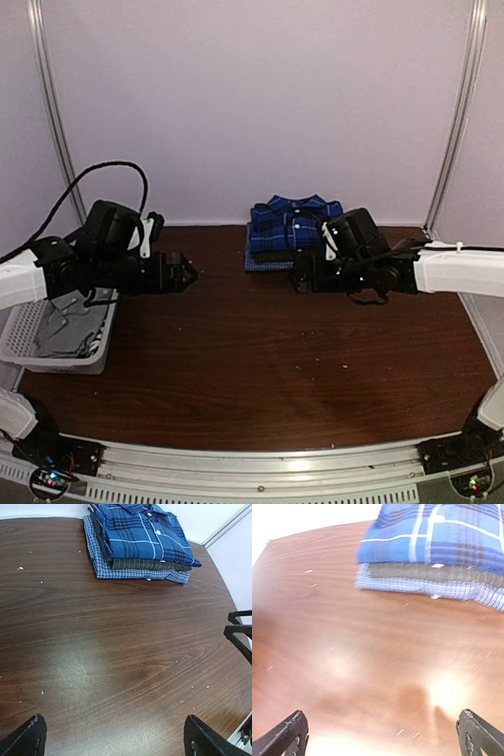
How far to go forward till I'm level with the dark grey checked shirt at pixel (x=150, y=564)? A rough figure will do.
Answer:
13 inches.
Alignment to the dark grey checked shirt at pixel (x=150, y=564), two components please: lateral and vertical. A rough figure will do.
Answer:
Right by 3 inches, then up by 3 inches.
